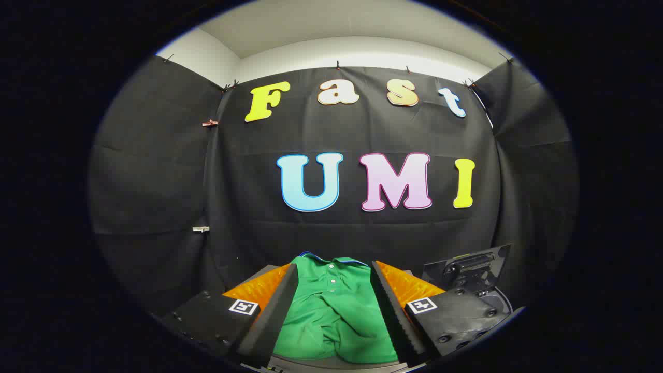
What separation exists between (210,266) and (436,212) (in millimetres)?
1362

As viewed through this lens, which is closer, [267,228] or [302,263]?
[302,263]

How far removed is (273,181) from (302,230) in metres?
0.32

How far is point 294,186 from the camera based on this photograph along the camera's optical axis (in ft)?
2.67

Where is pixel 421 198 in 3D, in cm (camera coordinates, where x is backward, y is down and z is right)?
(-77.7, 2.5, 43.4)

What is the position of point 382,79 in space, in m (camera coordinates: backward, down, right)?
(-0.777, -0.801, 0.286)

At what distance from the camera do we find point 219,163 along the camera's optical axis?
823 mm

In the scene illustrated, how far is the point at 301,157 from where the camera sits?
81.2 centimetres

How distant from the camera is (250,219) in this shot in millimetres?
831

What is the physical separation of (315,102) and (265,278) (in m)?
0.96

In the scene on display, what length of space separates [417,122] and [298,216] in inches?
33.56

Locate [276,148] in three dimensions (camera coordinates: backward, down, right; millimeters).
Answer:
(-815, -267, -308)

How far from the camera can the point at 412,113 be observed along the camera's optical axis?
0.77 meters

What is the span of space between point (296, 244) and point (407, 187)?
0.65 meters

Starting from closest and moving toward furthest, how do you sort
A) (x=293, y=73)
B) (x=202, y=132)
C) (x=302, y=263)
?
(x=302, y=263) → (x=202, y=132) → (x=293, y=73)

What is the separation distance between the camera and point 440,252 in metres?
0.78

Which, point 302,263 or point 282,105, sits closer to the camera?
point 302,263

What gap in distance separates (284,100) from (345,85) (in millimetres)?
374

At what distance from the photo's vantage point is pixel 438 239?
77.8 cm

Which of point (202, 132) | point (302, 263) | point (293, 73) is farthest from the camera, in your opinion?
point (293, 73)

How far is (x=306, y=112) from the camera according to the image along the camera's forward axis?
0.81 metres

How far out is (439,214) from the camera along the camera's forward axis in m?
0.77
